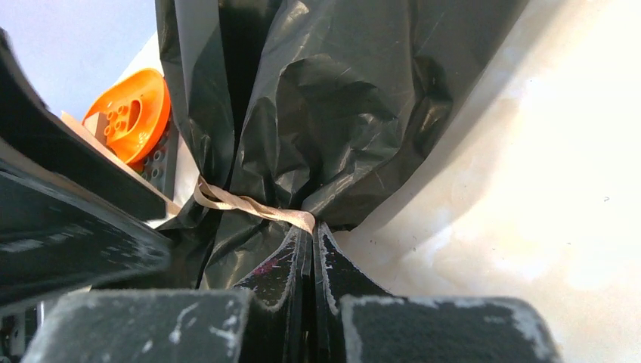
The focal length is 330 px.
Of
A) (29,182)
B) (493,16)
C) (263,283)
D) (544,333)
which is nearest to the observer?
(544,333)

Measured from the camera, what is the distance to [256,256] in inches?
6.32

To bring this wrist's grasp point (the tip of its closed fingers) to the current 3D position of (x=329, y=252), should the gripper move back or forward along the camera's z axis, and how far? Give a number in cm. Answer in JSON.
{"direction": "back", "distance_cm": 4.5}

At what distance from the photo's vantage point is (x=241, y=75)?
152 millimetres

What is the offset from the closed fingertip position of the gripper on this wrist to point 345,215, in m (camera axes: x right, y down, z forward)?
(0.015, -0.006, 0.000)

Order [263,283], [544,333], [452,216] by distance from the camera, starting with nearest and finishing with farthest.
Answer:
1. [544,333]
2. [263,283]
3. [452,216]

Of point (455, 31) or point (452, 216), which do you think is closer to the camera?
point (455, 31)

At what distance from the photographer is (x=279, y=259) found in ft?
0.318

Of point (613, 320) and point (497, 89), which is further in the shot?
point (497, 89)

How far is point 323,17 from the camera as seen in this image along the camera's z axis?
119mm

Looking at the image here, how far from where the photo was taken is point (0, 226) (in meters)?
0.114

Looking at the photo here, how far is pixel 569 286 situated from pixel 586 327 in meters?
0.015

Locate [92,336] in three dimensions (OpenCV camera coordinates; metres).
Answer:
(-0.022, 0.014, 0.031)

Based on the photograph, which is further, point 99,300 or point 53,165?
point 53,165

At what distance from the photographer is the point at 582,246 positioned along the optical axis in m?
0.130

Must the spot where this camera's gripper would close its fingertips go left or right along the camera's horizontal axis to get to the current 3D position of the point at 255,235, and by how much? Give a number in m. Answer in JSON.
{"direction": "left", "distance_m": 0.029}

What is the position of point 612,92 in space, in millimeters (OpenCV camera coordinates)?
(125, -39, 139)

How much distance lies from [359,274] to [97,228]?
10.8cm

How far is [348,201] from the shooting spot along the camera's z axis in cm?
14.2

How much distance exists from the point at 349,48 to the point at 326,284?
85 mm

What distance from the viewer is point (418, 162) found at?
0.151 metres

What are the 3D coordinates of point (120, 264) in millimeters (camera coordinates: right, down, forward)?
(-86, 35, 139)

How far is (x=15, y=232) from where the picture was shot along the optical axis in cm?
11.7

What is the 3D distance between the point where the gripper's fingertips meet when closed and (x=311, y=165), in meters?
0.029

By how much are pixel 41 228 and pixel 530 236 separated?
19.6 centimetres

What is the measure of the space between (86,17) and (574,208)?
0.528 m

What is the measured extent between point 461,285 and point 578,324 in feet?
0.142
